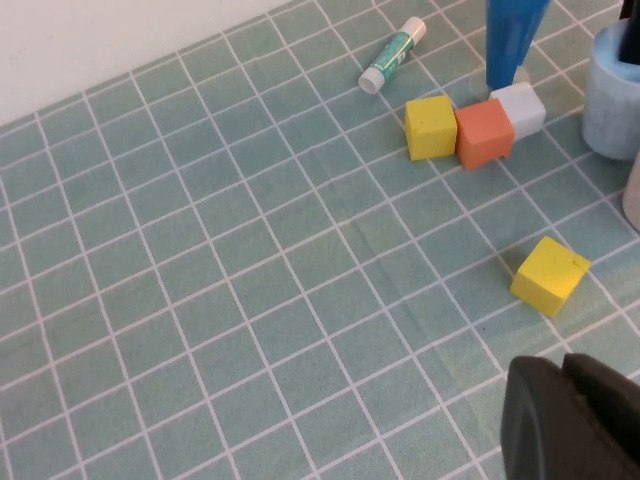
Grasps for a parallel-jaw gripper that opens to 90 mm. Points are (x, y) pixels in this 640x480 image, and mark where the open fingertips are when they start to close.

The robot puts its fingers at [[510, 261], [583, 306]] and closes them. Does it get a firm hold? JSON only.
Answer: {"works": true}

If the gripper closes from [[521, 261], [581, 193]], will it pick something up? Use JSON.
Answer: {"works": false, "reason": "finger_hits_object"}

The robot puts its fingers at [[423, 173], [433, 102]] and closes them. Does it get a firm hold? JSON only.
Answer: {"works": true}

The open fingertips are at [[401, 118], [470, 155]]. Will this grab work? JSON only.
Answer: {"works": false, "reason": "finger_hits_object"}

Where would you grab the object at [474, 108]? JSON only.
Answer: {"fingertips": [[450, 166], [520, 158]]}

